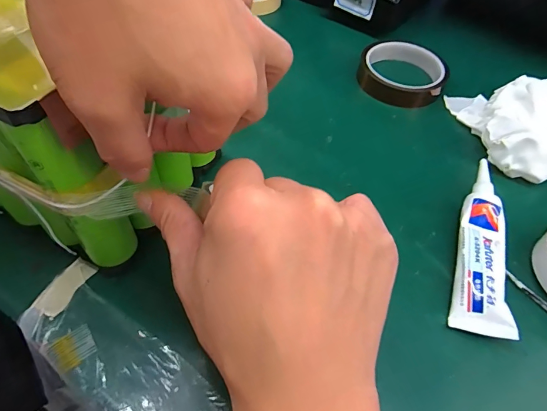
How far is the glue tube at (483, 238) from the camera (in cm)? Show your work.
Endpoints: (481, 158), (502, 338)
Physical size ≈ 13.3 cm
Size in pixels = sqrt((502 - 481)^2 + (338 - 158)^2) = 181 px
Focal length ≈ 370 px
Depth = focal length * physical size / size in pixels = 370 * 13.3 / 181 = 27.2 cm
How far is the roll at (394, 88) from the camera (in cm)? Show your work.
Endpoints: (356, 74), (449, 74)
Physical size ≈ 9.8 cm
Size in pixels = 449 - 356 = 93 px
Depth = focal length * physical size / size in pixels = 370 * 9.8 / 93 = 39.0 cm
